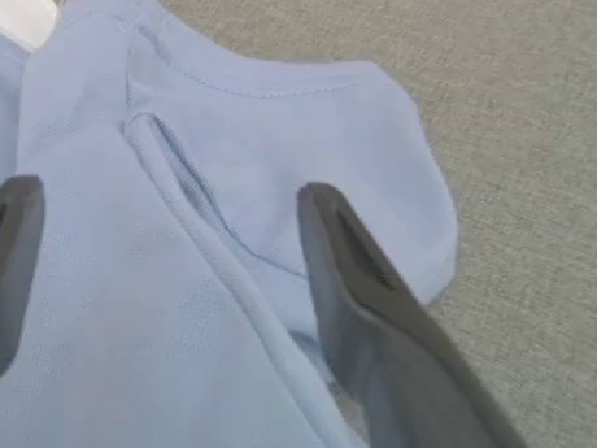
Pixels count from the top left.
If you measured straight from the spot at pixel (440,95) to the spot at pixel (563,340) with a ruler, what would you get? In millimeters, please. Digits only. 102
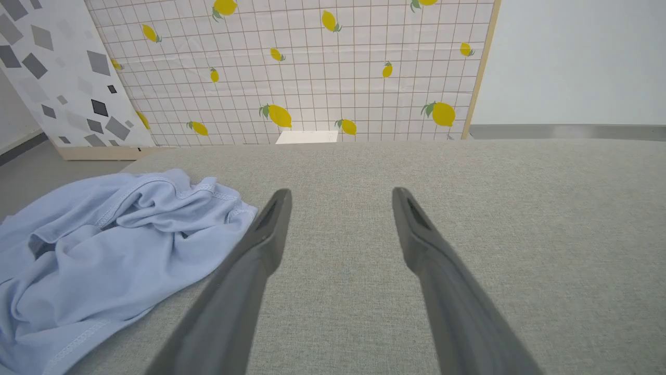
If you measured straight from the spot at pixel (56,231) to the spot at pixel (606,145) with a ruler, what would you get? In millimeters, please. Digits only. 761
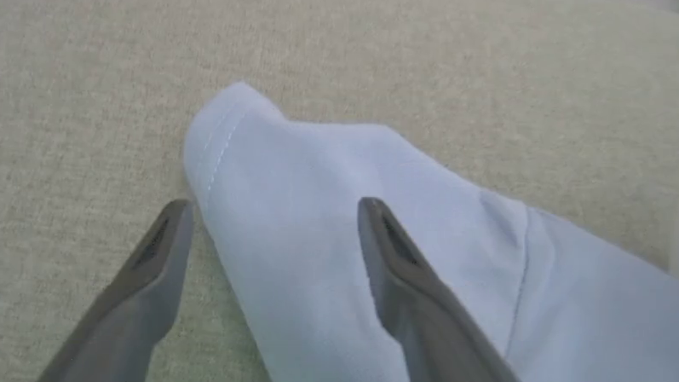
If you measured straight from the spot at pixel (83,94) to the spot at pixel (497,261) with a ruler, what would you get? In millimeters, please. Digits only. 172
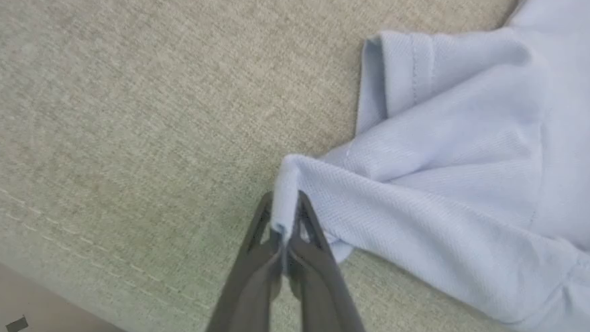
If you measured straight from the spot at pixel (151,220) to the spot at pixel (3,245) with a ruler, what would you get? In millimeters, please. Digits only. 50
